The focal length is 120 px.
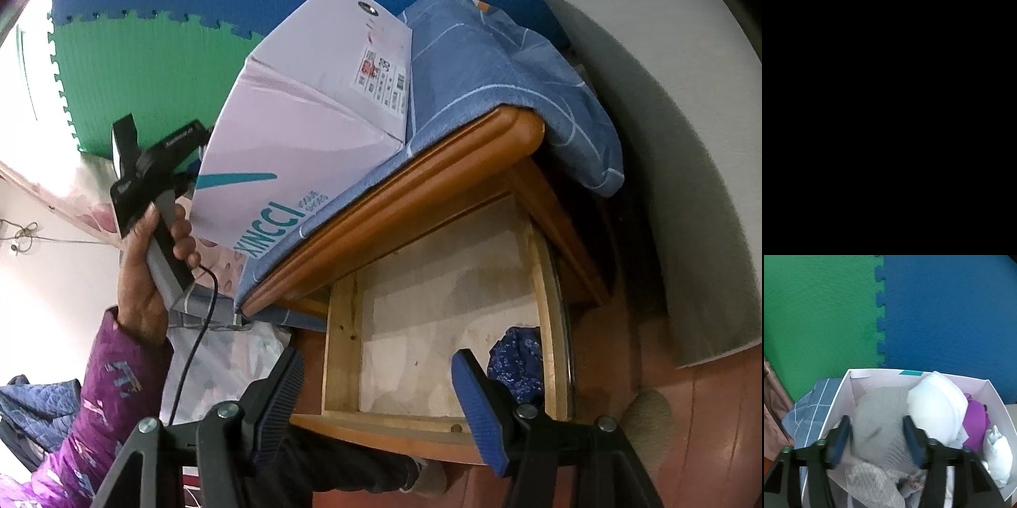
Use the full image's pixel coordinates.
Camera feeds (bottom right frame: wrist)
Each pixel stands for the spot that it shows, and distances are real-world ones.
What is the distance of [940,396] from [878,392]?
0.097m

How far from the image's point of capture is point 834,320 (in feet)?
1.030

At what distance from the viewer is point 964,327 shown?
0.310 m

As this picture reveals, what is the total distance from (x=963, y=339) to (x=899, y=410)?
36.4 centimetres

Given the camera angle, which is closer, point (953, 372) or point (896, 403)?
point (896, 403)

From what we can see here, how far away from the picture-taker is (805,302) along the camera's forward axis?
9.99 inches

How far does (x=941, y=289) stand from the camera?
24.2 centimetres

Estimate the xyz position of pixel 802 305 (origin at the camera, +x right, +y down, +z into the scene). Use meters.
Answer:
(-0.270, -0.247, 0.260)

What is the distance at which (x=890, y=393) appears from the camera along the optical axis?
0.130 meters

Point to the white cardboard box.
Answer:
(996,396)

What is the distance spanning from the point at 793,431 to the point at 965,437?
1.819ft

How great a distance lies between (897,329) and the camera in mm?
341

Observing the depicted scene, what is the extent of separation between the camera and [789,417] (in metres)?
0.359

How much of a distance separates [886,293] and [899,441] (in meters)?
0.334

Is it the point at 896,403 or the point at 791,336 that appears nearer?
the point at 896,403

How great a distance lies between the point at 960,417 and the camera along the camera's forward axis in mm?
167

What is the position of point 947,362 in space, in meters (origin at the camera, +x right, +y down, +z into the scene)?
(0.205, -0.068, 0.402)

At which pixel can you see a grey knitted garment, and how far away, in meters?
(879, 422), 0.102 meters

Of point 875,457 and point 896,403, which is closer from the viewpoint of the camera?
point 875,457
